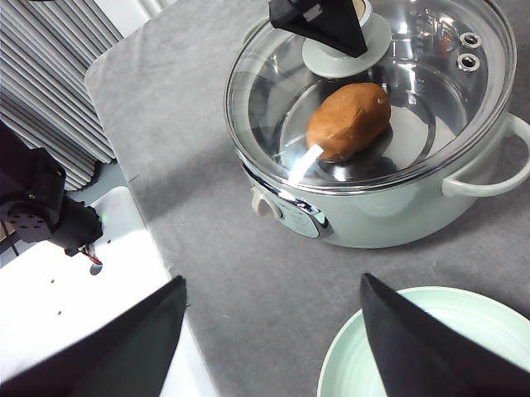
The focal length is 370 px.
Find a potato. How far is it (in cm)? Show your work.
Pixel: (349, 121)
Opposite edges: (321, 146), (382, 89)
Apparent size = √((382 − 321)² + (146 − 89)²) = 83 px
Actual size ≈ 8.1 cm
Distance = focal length × actual size ÷ apparent size = 370 × 8.1 ÷ 83 = 36.1 cm
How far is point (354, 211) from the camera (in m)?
0.296
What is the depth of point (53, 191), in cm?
44.4
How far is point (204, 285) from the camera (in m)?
0.432
